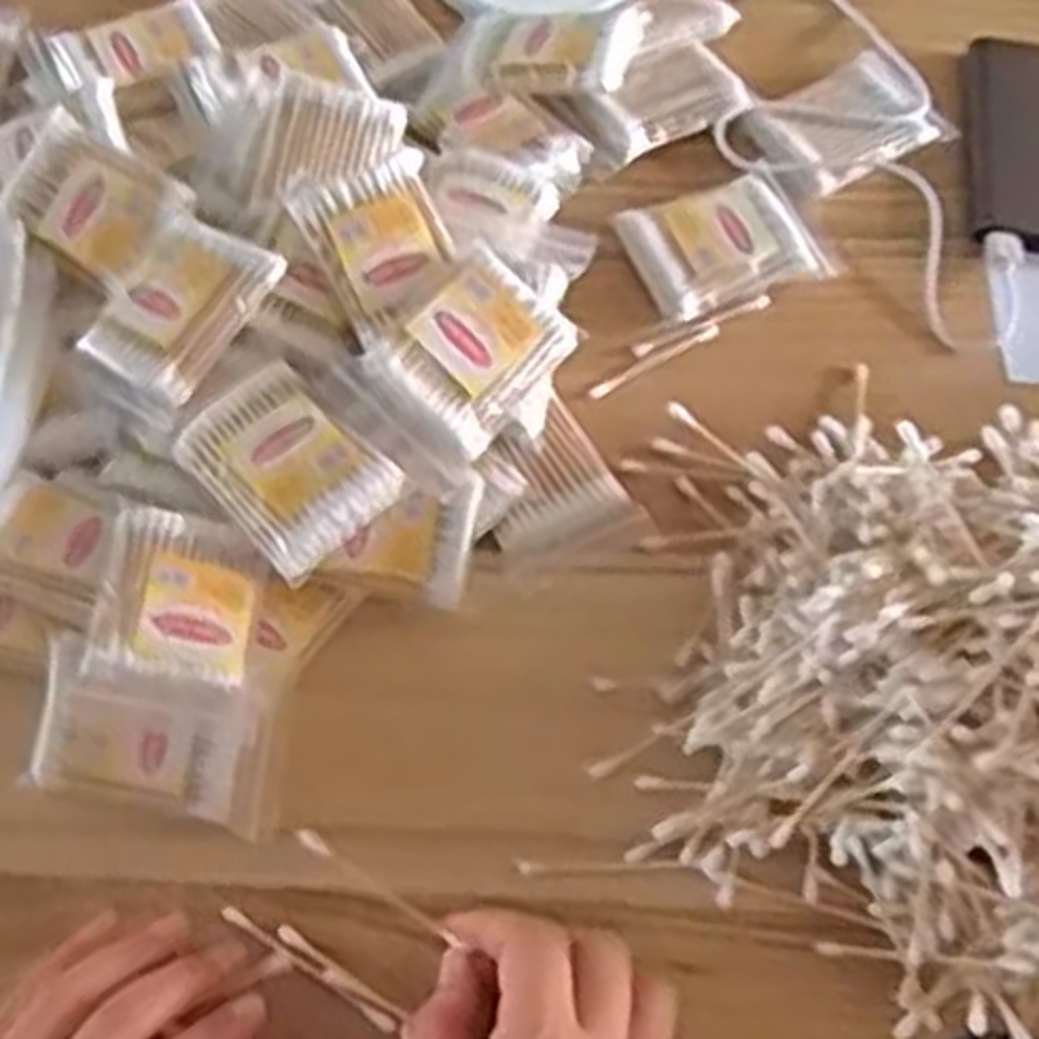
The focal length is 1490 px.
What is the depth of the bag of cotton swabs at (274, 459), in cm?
56.5
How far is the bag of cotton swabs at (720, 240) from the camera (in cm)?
67.7
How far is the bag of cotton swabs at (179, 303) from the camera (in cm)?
60.2
